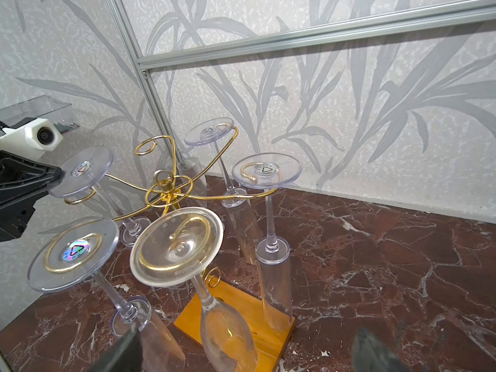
gripper has to go left to reach the stem at (126, 308)? Yes
distance from camera to the stem at (126, 308)? In mm, please. Digits only. 263
